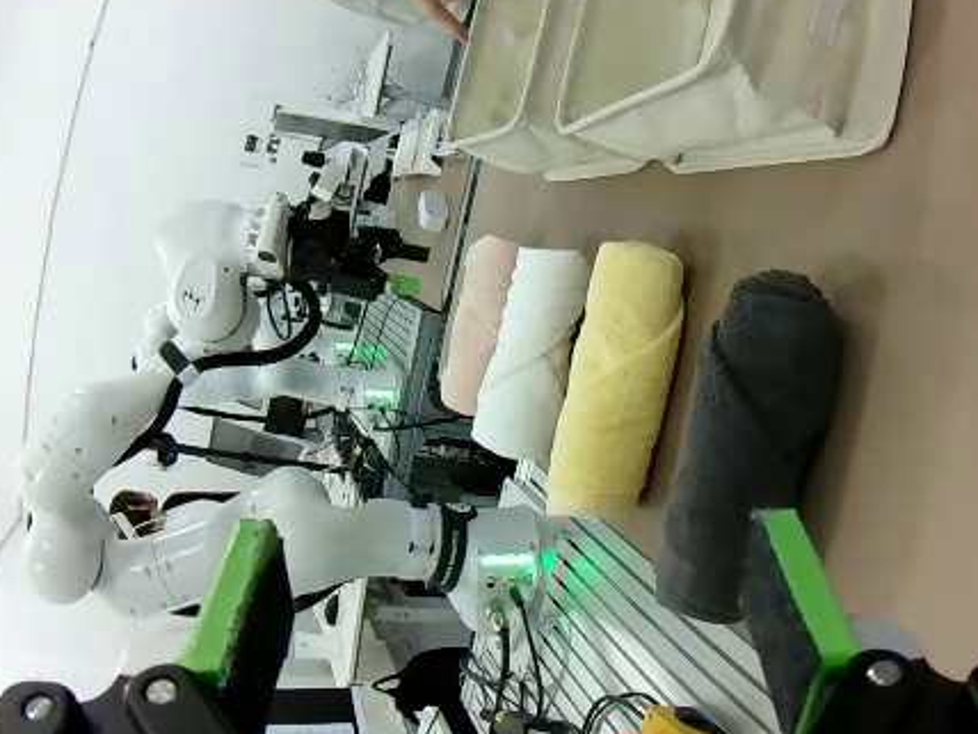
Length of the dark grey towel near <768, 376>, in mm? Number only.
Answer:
211
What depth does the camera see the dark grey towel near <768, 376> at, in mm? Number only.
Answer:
456
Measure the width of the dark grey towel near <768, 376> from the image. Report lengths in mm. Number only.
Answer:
80
